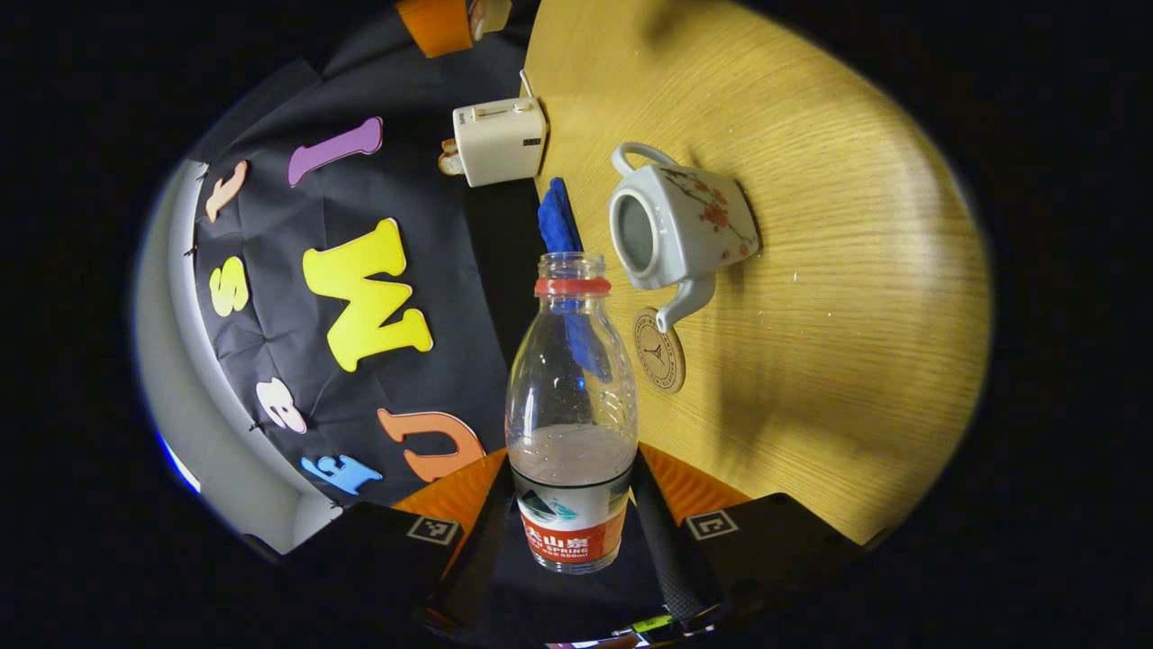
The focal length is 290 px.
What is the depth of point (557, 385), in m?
0.097
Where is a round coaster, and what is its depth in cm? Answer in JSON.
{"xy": [658, 345], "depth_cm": 26.1}
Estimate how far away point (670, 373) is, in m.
0.247
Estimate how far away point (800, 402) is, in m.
0.114
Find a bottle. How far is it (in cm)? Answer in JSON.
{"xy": [570, 406], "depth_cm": 9.5}
